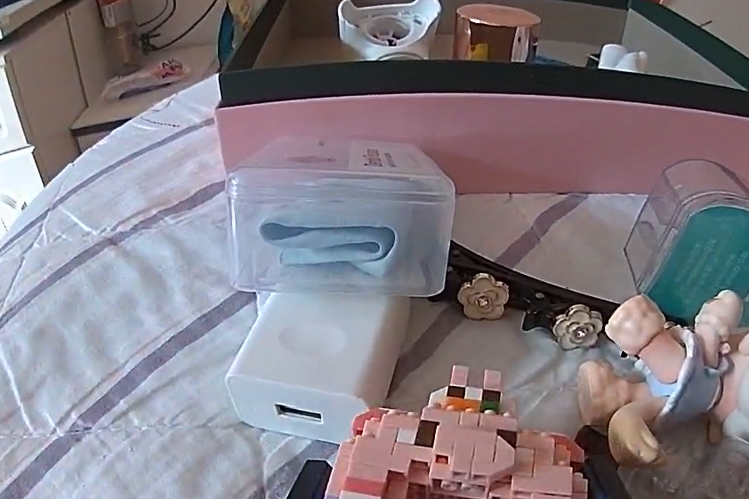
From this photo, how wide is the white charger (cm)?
4.0

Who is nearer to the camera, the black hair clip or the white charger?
white charger

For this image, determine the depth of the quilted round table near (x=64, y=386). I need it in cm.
13.9

